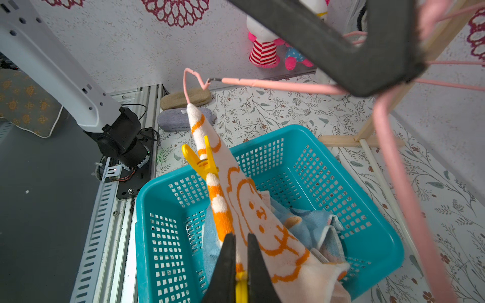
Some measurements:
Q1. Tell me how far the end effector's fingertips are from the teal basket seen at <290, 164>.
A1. 34.4 centimetres

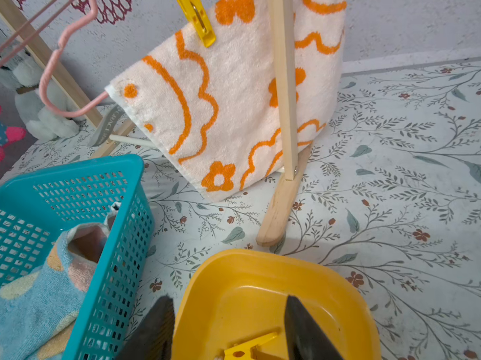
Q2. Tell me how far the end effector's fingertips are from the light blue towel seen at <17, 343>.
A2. 25.7 centimetres

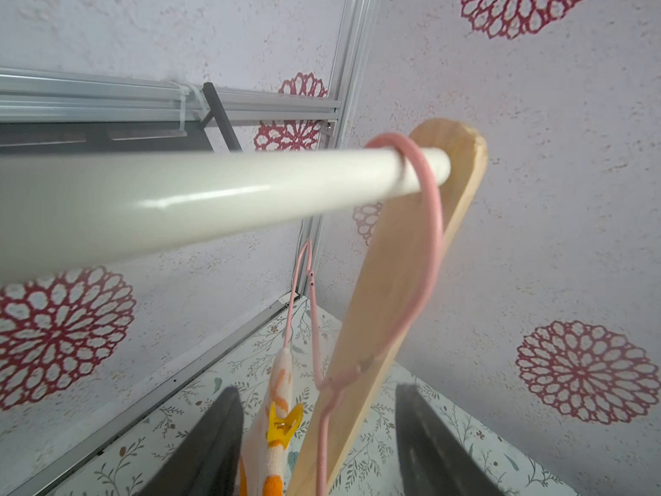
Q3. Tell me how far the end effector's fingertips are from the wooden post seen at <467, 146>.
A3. 9.0 centimetres

